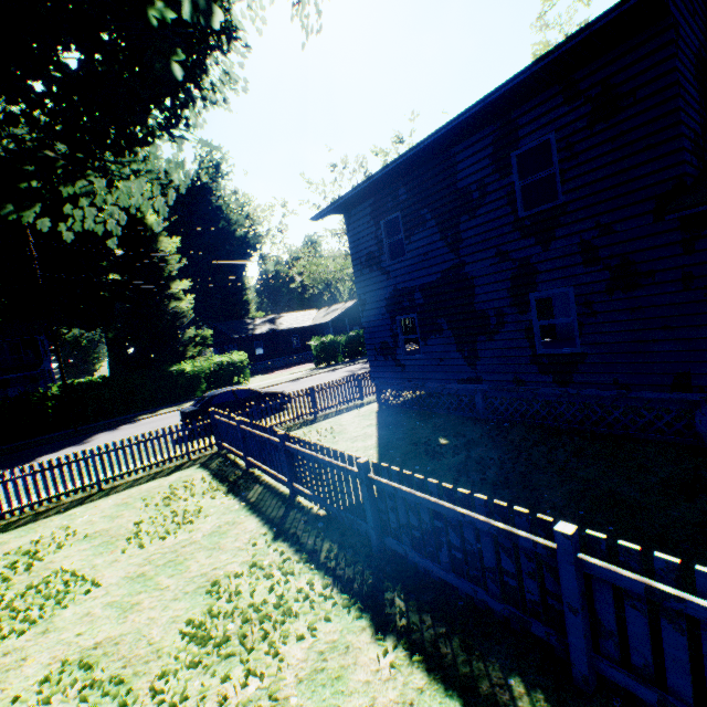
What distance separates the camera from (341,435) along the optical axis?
1171 centimetres

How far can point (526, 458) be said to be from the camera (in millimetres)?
7684

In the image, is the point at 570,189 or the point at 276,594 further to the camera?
the point at 570,189

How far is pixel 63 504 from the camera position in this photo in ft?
32.4

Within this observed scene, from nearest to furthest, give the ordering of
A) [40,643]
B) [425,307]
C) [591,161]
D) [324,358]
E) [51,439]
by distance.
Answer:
[40,643], [591,161], [425,307], [51,439], [324,358]

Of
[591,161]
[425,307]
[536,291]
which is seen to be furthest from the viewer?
[425,307]

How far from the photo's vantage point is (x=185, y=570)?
589 cm

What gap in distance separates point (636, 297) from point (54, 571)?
41.2 ft

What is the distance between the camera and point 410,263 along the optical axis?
39.7 feet

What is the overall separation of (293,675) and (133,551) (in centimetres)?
469

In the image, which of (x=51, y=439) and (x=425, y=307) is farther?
(x=51, y=439)

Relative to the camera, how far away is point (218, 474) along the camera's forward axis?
10.1m

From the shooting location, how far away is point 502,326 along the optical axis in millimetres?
9867

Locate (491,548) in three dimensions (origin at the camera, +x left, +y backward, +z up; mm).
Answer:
(-1483, -3812, -2103)

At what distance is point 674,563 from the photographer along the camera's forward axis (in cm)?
253

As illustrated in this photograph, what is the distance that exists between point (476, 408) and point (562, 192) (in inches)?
247

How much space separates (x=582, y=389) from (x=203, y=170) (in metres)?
61.4

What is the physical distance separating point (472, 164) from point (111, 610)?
12.1 metres

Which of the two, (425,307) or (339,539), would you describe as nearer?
(339,539)

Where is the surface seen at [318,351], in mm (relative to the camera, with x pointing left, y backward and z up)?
(3359, -34125, 160)

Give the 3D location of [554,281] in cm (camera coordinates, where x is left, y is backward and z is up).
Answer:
(-487, -858, 176)

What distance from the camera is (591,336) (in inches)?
321

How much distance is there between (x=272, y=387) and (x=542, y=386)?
20542 mm
